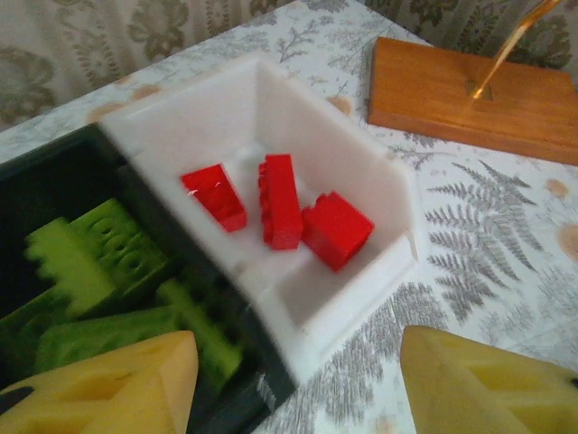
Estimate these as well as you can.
Prompt: i need the depth for the point at (499, 173)
Measure in millimeters. Reply in plain English.
Response: The z-distance from the camera to the point at (499, 173) is 317 mm.

Prompt: i need the depth for the point at (151, 356)
Measure in millimeters. Reply in plain English.
Response: The z-distance from the camera to the point at (151, 356) is 76 mm.

Prompt: i need the depth for the point at (452, 416)
Measure in millimeters. Reply in plain English.
Response: The z-distance from the camera to the point at (452, 416) is 66 mm.

Prompt: i need the depth for the point at (288, 62)
Measure in millimeters. Reply in plain English.
Response: The z-distance from the camera to the point at (288, 62) is 369 mm.

Prompt: i need the depth for the point at (7, 325)
Measure in millimeters. Reply in plain English.
Response: The z-distance from the camera to the point at (7, 325) is 187 mm.

